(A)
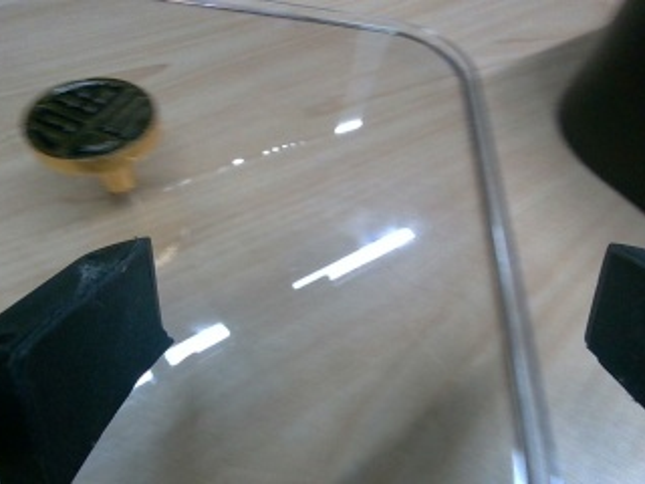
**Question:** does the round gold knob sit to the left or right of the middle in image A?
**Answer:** left

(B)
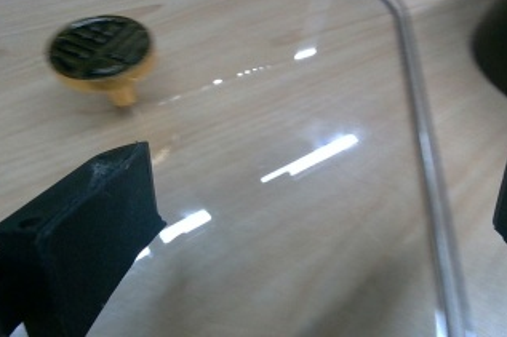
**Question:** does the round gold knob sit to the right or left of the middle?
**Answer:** left

